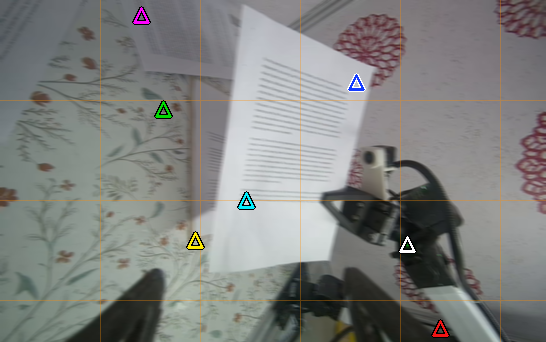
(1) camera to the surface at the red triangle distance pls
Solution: 62.9 cm
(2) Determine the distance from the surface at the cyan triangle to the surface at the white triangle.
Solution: 31.0 cm
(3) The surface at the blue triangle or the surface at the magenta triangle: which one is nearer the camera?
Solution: The surface at the blue triangle
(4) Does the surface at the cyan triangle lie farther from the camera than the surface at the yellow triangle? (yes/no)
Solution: No
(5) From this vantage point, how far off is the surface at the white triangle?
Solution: 33.8 cm
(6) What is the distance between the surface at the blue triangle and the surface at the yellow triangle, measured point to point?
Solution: 35.6 cm
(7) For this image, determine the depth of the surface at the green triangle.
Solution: 33.8 cm
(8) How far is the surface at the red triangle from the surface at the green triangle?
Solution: 101.1 cm
